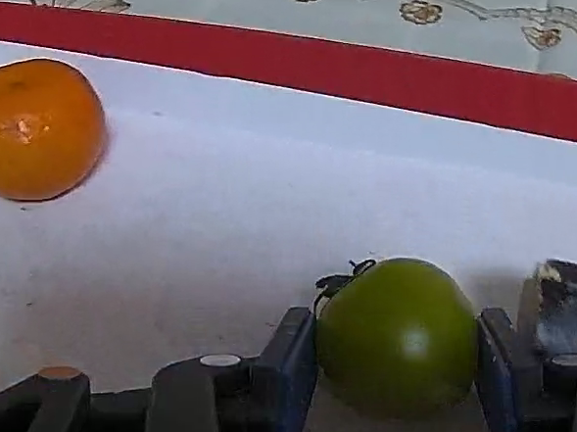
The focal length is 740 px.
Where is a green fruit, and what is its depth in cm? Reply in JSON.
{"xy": [394, 336], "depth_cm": 12.7}
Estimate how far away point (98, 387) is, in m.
0.159
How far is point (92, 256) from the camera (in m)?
0.189
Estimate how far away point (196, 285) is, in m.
0.186
